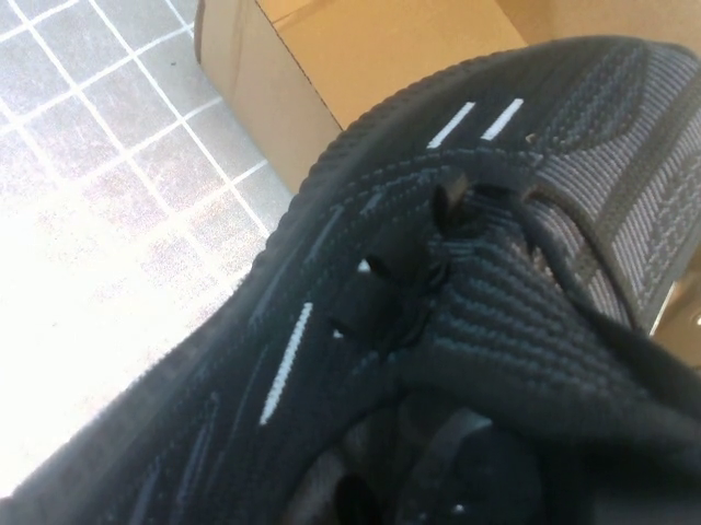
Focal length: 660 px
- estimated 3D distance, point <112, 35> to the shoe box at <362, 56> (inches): 6.0
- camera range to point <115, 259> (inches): 14.9
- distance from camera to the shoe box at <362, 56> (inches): 16.5
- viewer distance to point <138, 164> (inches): 15.4
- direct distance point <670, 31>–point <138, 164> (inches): 12.3
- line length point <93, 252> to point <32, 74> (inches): 4.4
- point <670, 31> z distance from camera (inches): 14.5
